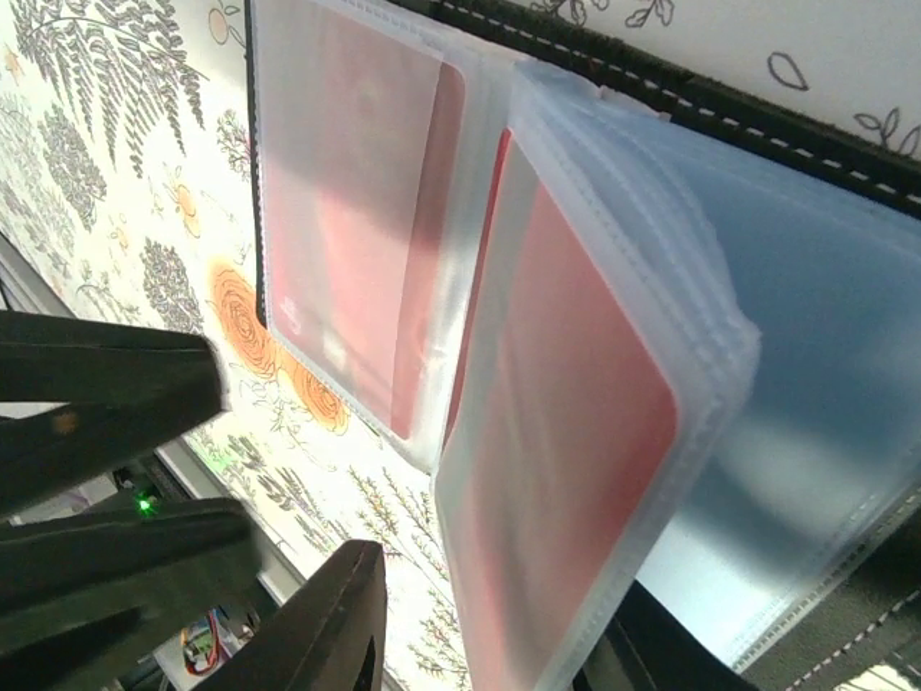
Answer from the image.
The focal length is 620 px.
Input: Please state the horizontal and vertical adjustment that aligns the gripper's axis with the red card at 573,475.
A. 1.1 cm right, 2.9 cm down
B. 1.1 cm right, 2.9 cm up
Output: B. 1.1 cm right, 2.9 cm up
